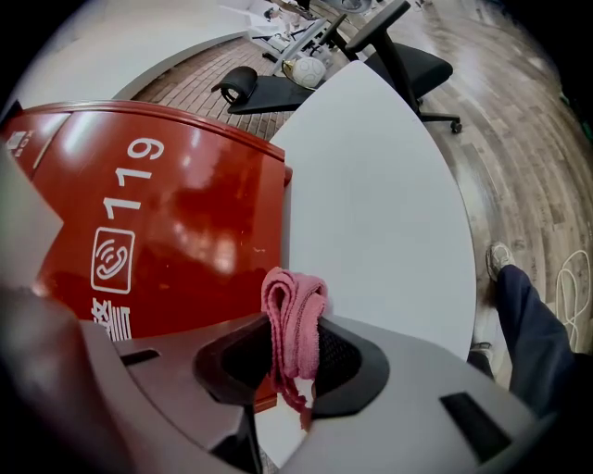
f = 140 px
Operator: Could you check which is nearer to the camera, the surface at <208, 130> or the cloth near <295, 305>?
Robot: The cloth near <295, 305>
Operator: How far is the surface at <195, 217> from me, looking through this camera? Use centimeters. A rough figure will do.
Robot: 10 centimeters
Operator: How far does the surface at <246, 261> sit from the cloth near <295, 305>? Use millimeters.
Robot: 62 millimeters
